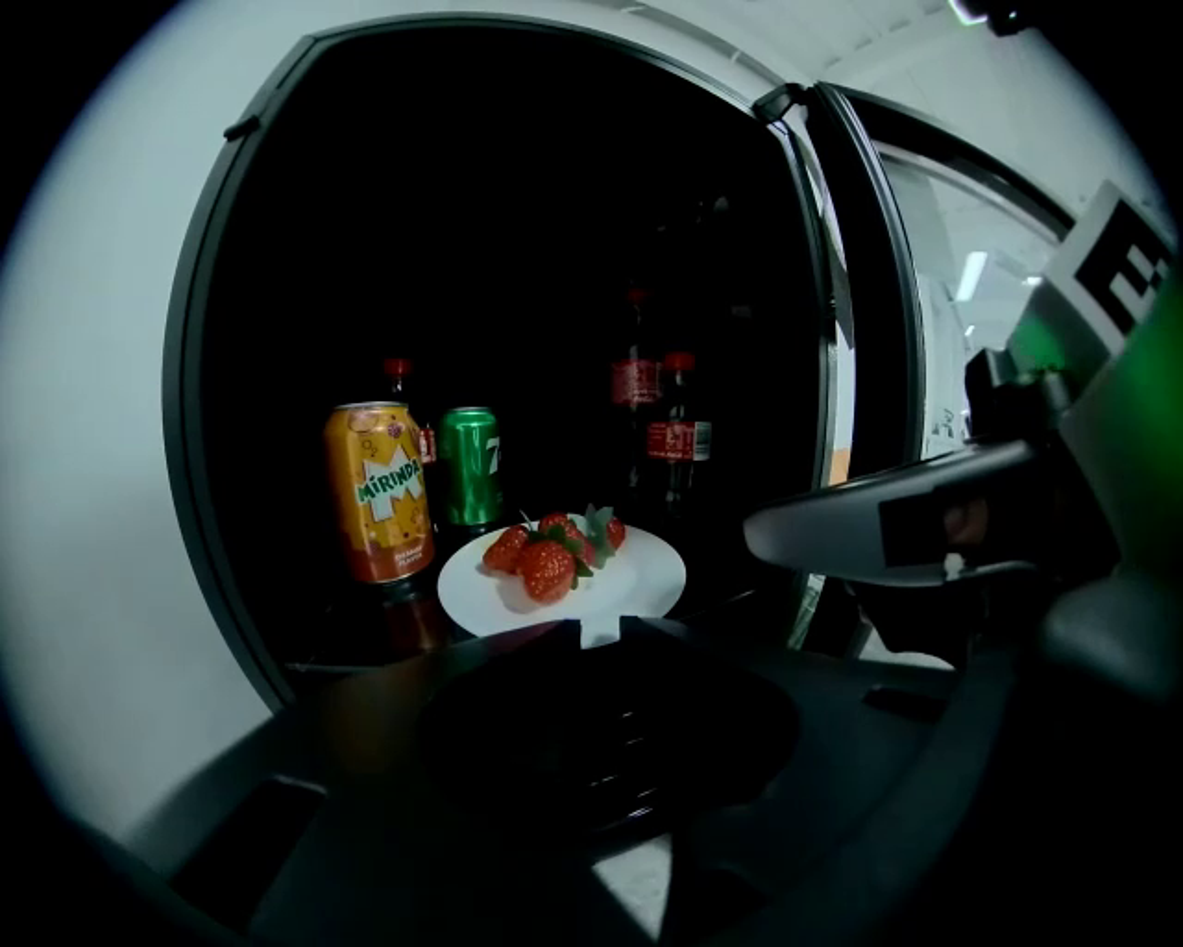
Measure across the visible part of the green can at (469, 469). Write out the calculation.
Actual span ~ 4.7 cm
Opposite edges: (444, 471), (497, 467)
Span in pixels = sqrt((497 - 444)**2 + (471 - 467)**2) = 53 px
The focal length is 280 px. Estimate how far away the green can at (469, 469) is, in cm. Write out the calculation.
Depth = focal length * actual span / span in pixels = 280 * 4.7 / 53 = 24.8 cm
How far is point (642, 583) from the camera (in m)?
0.148
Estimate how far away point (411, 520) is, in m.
0.148
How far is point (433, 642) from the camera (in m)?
0.110
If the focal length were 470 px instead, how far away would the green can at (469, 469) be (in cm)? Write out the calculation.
Depth = focal length * actual span / span in pixels = 470 * 4.7 / 53 = 41.7 cm
